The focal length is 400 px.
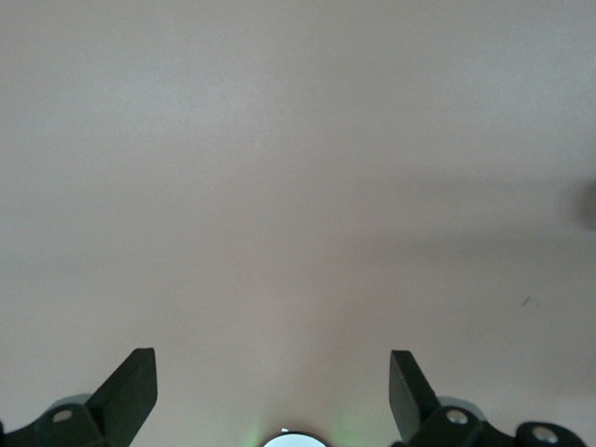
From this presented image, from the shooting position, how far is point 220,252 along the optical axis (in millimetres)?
637

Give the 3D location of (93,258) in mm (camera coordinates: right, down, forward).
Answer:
(-336, 58, 649)

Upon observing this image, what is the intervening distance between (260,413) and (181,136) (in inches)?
19.30

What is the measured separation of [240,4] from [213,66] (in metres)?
0.09

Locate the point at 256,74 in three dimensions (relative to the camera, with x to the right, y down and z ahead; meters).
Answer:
(-0.060, -0.216, 0.574)

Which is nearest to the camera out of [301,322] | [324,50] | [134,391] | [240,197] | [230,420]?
[134,391]

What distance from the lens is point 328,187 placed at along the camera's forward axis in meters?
0.61

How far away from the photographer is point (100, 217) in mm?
633

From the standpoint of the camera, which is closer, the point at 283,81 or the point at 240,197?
the point at 283,81

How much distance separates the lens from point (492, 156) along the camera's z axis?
585 mm

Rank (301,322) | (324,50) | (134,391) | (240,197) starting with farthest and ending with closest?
1. (301,322)
2. (240,197)
3. (324,50)
4. (134,391)

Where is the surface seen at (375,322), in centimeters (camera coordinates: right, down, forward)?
(12.7, 16.2, 65.1)

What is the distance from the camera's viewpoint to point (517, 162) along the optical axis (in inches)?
23.04

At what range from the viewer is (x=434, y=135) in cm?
58.2

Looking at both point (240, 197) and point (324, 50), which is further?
point (240, 197)

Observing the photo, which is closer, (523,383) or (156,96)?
(156,96)

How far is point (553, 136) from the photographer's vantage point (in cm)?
57.5

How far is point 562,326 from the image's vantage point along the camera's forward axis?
63.8 centimetres

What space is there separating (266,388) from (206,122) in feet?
1.49

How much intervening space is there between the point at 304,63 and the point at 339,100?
7.3 centimetres

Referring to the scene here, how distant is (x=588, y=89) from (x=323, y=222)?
1.381 feet

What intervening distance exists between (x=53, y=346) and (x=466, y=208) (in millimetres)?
728

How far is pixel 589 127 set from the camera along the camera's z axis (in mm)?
570
